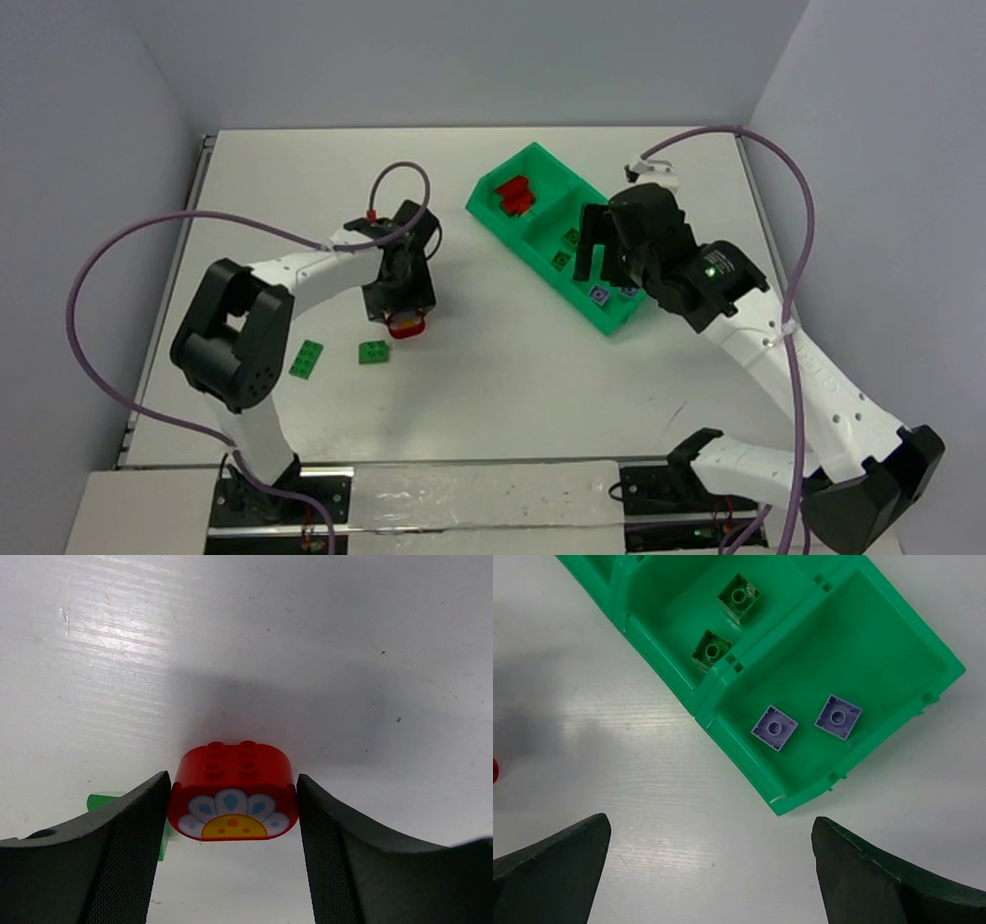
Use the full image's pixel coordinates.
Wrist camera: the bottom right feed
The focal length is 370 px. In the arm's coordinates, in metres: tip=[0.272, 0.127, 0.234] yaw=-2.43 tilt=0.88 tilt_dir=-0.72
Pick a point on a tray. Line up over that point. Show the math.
Tray: at (865, 658)
Going straight down, the gripper lands at: (756, 796)
Offset right in the image ≈ 0.100 m
Offset up in the image ≈ 0.127 m
Image right, in the arm's axes = (cos(yaw), sin(yaw)) = (cos(-2.43), sin(-2.43)) = (-0.757, -0.653)
Image up, in the arm's axes = (-sin(yaw), cos(yaw)) = (0.653, -0.757)
Move = offset right × image right + offset up × image up = 0.100 × (-0.757, -0.653) + 0.127 × (0.653, -0.757) = (0.007, -0.161) m
New position = tip + move = (0.272, 0.127) + (0.007, -0.161) = (0.279, -0.034) m
Distance to move = √(0.007² + (-0.161)²) = 0.161 m
Lined up to begin with (within 0.02 m)? 0.161 ≥ 0.02, so no
